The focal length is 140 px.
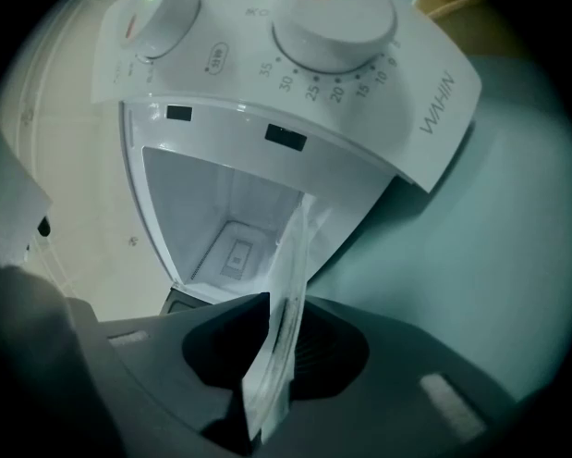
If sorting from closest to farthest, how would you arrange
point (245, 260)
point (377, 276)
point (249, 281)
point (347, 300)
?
point (377, 276)
point (347, 300)
point (249, 281)
point (245, 260)

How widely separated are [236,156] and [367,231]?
4.98 inches

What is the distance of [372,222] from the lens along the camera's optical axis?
0.117m

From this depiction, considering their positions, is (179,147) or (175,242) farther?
(175,242)

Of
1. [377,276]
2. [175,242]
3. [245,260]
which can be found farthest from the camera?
[245,260]

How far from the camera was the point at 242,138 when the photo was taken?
0.251 ft

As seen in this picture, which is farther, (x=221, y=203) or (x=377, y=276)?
(x=221, y=203)

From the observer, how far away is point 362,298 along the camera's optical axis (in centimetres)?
10.5

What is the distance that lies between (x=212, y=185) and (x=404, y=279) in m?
0.332

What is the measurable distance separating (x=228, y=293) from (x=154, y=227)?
20.4 cm

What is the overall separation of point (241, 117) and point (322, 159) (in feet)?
0.183

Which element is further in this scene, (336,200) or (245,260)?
(245,260)

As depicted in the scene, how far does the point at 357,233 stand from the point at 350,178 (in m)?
0.068

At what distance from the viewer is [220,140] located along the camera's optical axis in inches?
3.05

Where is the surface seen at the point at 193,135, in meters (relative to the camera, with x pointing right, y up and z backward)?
(-0.064, 0.065, -0.075)

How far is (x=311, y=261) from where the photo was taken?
0.146 m

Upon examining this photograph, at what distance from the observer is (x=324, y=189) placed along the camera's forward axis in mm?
94

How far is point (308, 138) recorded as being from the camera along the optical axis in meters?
0.074

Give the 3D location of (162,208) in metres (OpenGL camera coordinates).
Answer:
(-0.148, 0.024, -0.132)

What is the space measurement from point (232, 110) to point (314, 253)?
0.441 feet

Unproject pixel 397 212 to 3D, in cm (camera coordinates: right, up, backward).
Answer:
(8.6, 1.2, -9.2)

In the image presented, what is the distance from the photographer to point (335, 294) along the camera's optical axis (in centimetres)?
14.0

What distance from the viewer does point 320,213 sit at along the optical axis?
11.2 centimetres
